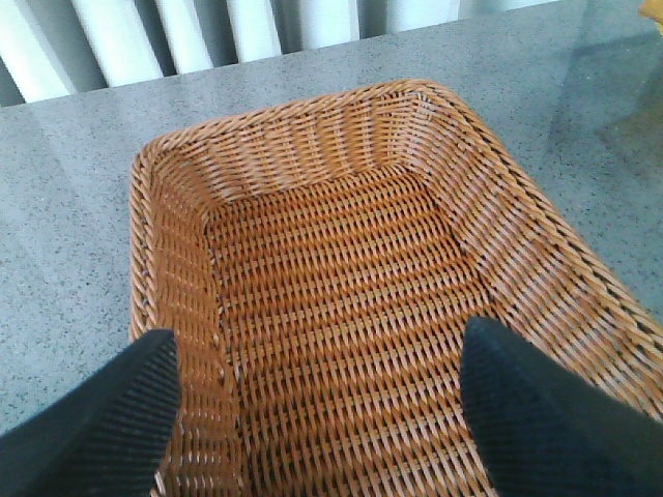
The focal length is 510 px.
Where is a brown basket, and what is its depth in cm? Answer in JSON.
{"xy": [321, 240], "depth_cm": 37.2}
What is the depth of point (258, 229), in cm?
38.1
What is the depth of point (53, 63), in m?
0.530
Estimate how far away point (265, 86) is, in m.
0.542
